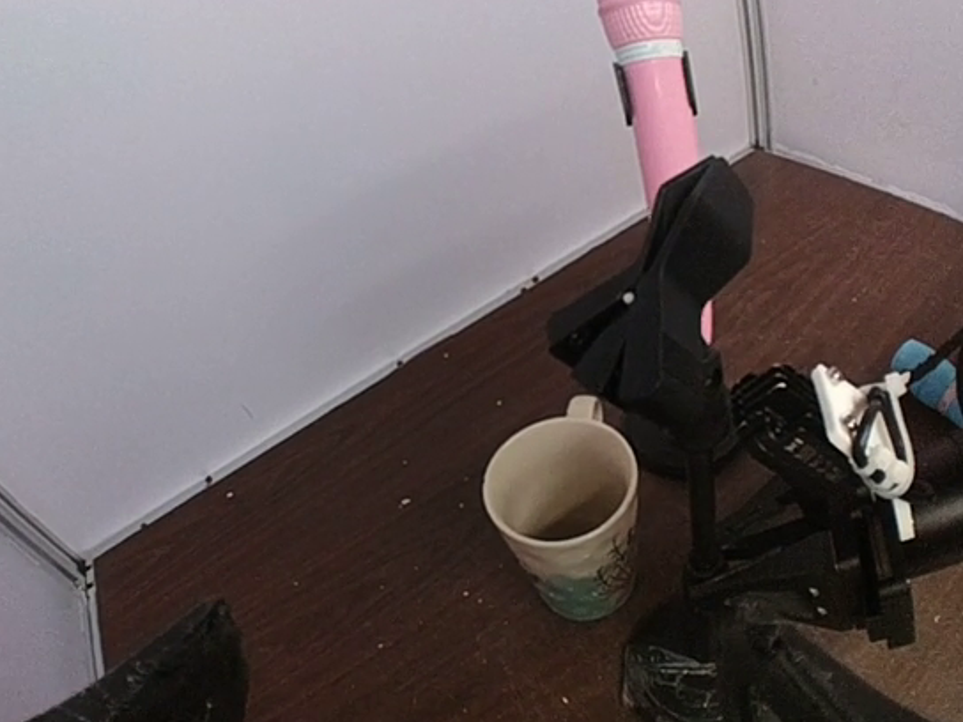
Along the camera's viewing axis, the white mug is 15.6 inches out.
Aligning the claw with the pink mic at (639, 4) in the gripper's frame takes 3.1 inches right and 5.1 inches up.
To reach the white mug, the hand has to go right.
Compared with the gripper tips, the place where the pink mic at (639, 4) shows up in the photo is higher.
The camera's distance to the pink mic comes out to 10.2 inches.
